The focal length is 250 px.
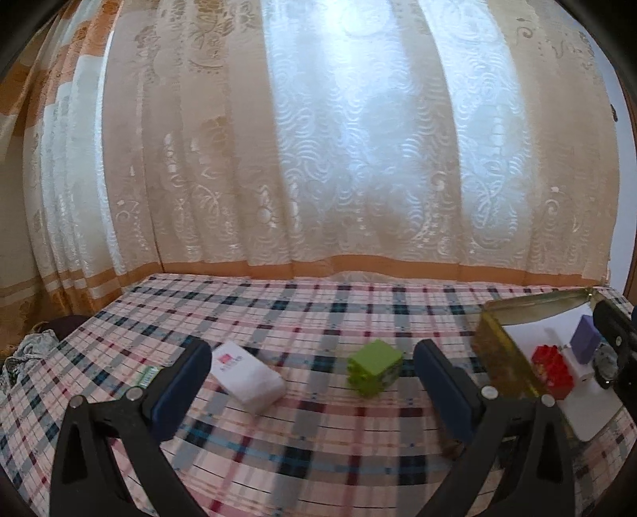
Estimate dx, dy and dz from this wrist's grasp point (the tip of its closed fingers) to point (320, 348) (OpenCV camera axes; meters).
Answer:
(0.010, 0.048, 0.125)

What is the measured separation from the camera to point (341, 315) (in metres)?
0.310

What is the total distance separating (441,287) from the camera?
0.349 meters

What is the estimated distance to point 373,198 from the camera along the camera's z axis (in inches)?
14.06

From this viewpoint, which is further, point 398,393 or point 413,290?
point 413,290

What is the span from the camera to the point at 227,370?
0.632 ft

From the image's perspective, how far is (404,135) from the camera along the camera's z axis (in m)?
0.287

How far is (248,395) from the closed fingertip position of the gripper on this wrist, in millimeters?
87

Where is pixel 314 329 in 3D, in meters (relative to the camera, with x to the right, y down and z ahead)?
(0.004, 0.069, 0.287)

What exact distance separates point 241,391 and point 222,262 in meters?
0.313

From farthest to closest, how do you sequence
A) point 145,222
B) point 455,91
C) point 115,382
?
point 145,222 > point 455,91 > point 115,382

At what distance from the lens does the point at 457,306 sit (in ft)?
0.987

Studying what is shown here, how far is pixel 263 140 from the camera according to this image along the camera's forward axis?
0.315 m

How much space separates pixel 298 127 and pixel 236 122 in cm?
10.1

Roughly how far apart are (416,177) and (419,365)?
29.3cm

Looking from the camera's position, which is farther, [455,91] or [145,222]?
[145,222]

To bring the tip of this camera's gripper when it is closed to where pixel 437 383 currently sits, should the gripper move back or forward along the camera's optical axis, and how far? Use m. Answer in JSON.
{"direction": "back", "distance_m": 0.053}

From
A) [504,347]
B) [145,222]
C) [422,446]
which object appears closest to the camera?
[422,446]

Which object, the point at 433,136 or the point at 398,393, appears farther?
the point at 433,136

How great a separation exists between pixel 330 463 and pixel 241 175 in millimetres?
377

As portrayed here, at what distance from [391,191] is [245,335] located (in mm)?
286

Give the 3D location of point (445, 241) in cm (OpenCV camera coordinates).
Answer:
(21.0, -4.7, 33.9)

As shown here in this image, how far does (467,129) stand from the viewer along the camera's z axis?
25.7cm

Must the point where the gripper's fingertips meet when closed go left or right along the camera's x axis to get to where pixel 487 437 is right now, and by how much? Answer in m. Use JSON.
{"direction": "right", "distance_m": 0.049}

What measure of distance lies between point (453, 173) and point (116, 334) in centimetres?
55.0

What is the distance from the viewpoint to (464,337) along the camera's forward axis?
0.793ft

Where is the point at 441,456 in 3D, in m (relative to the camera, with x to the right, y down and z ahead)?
(0.095, 0.135, 0.121)
